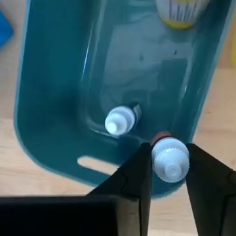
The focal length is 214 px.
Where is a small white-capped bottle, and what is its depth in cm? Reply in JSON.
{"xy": [170, 159], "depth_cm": 8.9}
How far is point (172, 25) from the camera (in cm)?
15.1
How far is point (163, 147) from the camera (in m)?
0.095
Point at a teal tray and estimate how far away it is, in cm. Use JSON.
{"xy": [53, 98], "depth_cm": 14.9}
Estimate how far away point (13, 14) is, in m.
0.174
